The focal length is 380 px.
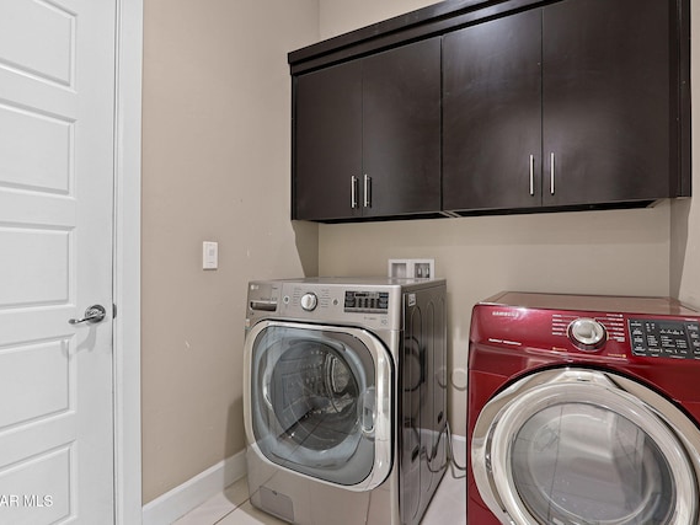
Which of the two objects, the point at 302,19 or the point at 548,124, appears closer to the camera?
the point at 548,124

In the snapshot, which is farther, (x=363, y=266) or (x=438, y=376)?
(x=363, y=266)

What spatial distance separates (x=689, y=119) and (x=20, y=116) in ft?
7.06

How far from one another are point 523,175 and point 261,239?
1249mm

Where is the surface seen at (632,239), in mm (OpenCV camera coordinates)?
(1225, -101, 1629)

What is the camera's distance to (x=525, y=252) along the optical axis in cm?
184

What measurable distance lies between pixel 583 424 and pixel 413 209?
3.53 feet

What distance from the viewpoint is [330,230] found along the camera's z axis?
2.38 m

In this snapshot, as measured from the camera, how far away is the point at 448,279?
6.57 feet

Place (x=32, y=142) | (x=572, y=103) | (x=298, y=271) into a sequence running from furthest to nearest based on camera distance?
(x=298, y=271) → (x=572, y=103) → (x=32, y=142)

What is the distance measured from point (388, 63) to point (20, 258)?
1657 mm

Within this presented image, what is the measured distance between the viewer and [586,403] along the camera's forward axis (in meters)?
1.02

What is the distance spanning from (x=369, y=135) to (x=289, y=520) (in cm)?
170

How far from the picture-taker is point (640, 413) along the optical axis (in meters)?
0.95

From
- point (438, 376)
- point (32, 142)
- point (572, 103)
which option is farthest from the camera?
point (438, 376)

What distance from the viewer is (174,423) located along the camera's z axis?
158 centimetres

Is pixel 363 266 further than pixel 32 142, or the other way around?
pixel 363 266

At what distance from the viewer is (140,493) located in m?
1.45

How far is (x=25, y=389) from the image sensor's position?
1.21m

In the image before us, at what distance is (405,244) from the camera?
212cm

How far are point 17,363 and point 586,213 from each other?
220 cm

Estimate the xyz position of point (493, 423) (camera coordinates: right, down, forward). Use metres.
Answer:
(0.42, 0.47, 1.10)

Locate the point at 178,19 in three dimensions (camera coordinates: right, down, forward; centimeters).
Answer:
(-69, -99, 158)
